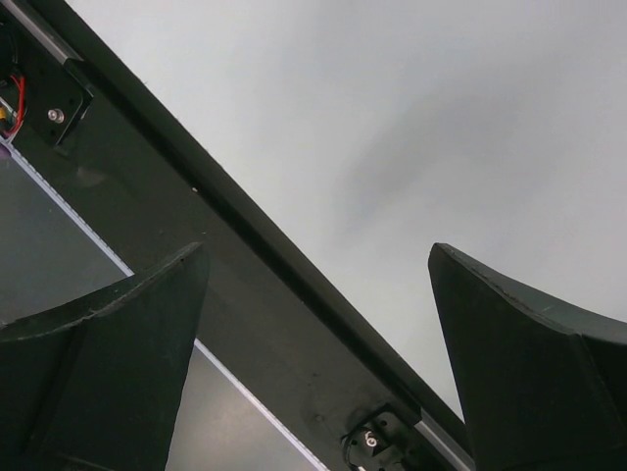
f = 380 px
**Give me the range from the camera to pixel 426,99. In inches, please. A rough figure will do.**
roughly 12 in

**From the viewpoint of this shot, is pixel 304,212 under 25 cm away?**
no

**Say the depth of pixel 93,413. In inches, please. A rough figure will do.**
roughly 3 in

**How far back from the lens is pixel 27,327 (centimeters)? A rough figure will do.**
roughly 8 cm

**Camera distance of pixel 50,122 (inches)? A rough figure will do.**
roughly 14 in

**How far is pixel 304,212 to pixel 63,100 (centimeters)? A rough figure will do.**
roughly 25 cm

